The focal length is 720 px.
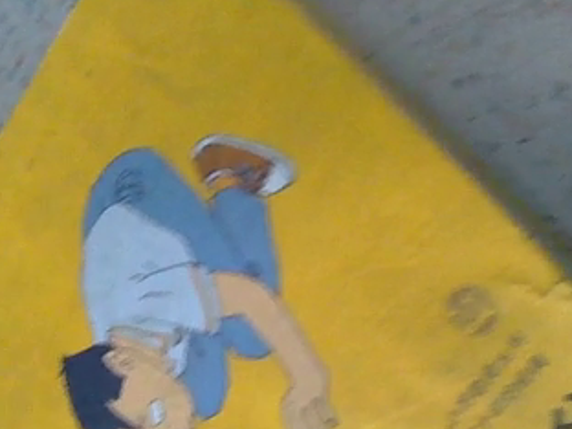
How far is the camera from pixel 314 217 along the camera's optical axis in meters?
0.141

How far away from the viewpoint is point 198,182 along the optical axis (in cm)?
15.2

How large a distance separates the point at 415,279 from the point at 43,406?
0.352 feet

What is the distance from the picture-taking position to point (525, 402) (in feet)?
0.417

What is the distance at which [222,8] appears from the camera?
5.61 inches

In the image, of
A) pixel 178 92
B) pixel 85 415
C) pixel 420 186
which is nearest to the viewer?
pixel 420 186

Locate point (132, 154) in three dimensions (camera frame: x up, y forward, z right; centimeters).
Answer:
(1.3, 15.9, -3.4)

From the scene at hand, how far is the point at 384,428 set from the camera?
0.141 m

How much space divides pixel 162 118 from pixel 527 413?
0.093 meters

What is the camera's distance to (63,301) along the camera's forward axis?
17.6 centimetres

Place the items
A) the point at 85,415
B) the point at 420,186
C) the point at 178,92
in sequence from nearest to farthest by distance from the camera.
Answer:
the point at 420,186 → the point at 178,92 → the point at 85,415

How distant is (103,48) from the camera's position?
6.19 inches

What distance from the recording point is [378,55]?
0.491 ft

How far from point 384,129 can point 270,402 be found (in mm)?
63

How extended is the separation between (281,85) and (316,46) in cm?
1.0

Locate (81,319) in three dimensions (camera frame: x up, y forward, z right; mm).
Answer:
(-25, 174, -49)

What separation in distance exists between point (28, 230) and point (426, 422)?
10.5cm

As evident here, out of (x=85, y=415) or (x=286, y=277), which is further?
(x=85, y=415)

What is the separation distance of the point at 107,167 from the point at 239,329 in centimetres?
4.7

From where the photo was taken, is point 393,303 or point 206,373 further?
point 206,373

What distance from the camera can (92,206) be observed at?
0.166m

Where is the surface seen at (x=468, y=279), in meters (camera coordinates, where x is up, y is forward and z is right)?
(-0.012, 0.129, 0.033)

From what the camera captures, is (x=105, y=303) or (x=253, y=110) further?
(x=105, y=303)
